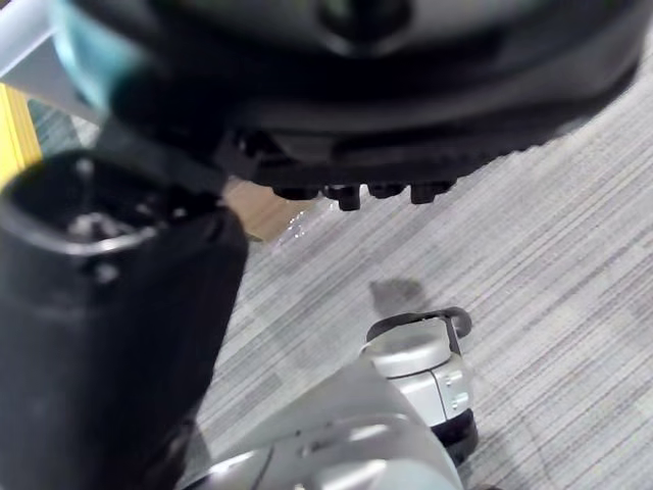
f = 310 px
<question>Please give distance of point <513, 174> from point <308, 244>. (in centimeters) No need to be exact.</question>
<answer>42 cm</answer>
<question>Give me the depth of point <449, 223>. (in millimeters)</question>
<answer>588 mm</answer>
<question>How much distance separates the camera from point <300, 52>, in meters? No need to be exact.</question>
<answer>0.04 m</answer>
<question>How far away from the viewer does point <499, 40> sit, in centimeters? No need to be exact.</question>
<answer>4 cm</answer>
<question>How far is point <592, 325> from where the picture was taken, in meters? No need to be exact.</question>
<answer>0.51 m</answer>
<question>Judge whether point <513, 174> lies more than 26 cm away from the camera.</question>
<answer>yep</answer>
